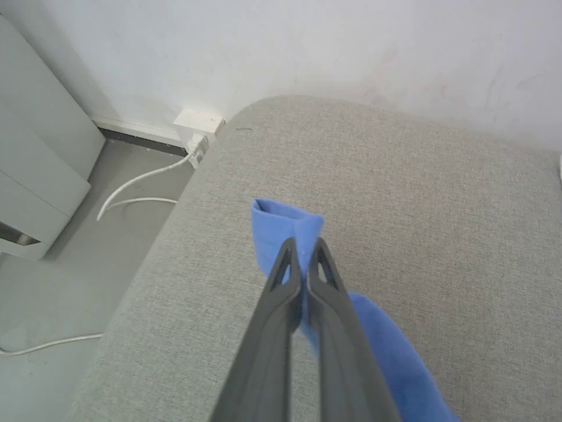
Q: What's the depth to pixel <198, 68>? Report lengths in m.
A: 0.511 m.
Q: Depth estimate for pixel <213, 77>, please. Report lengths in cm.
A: 51.8 cm.
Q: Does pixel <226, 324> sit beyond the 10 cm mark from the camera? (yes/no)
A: Yes.
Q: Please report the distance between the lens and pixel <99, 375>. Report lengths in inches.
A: 8.6 in.
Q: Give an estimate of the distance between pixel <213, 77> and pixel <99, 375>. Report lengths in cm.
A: 46.4 cm.
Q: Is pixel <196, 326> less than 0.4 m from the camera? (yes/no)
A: Yes.
